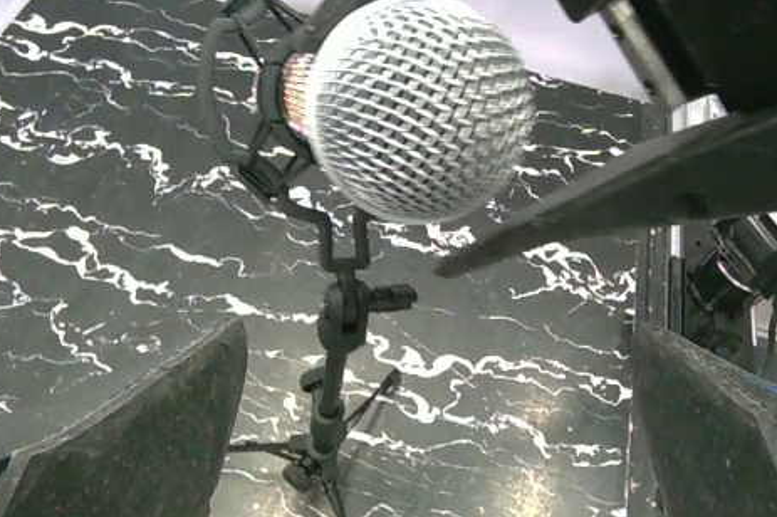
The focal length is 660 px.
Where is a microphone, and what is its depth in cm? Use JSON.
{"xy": [411, 109], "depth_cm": 14.0}
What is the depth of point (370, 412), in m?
0.546
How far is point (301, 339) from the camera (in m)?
0.568
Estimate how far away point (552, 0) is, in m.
0.730
